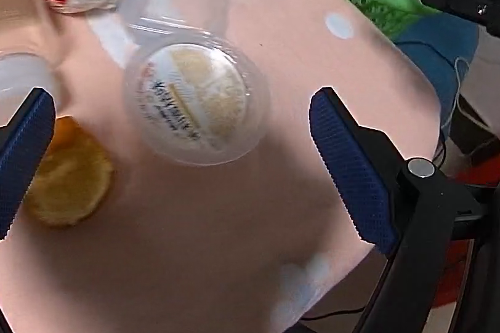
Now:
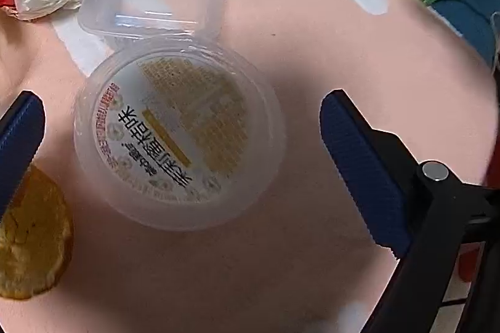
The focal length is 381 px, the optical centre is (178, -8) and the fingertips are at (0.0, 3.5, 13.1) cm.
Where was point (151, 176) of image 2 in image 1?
[174, 131]
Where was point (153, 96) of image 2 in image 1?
[176, 75]
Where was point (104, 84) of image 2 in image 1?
[143, 61]
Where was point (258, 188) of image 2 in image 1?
[249, 147]
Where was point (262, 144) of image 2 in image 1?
[251, 120]
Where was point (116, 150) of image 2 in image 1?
[150, 109]
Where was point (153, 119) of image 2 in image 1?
[175, 91]
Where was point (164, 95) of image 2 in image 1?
[184, 75]
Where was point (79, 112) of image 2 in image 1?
[125, 79]
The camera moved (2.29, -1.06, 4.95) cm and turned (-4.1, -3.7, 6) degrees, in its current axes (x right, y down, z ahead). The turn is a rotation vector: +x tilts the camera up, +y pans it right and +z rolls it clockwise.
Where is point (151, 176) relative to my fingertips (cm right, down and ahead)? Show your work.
Match in image 1: (174, 131)
Lens distortion: too large to triangulate
Depth by eye ≈ 11.1 cm
Right of the camera ≈ -0.9 cm
Down from the camera ≈ 5.9 cm
Offset = (right, down, depth) − fingertips = (-0.9, 5.9, 11.1) − (0.0, 3.5, 13.1) = (-0.9, 2.4, -2.0) cm
Between the fingers? no
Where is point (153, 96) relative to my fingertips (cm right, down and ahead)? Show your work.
Match in image 1: (176, 75)
Lens distortion: small
Without the rotation = (176, 75) rotated by (4.1, 3.7, -6) degrees = (208, 46)
Parallax in x = 208 − 153 = 55 px
Pixels from centre = 208 − 178 = 30 px
Depth = (focal length × move right − pixels from centre × move ahead) / parallax = (381 × 2.29 − 30 × 4.95) / 55 = (872.49 − 148.5) / 55 = 723.99 / 55 = 13.2 cm
Right of the camera = (x − centre x) × depth / focal length = (153 − 178) × 13.2 / 381 = -0.9 cm
Down from the camera = (y − centre y) × depth / focal length = (96 − (-8)) × 13.2 / 381 = 3.6 cm
Offset = (right, down, depth) − fingertips = (-0.9, 3.6, 13.2) − (0.0, 3.5, 13.1) = (-0.9, 0.1, 0.1) cm
Between the fingers? yes
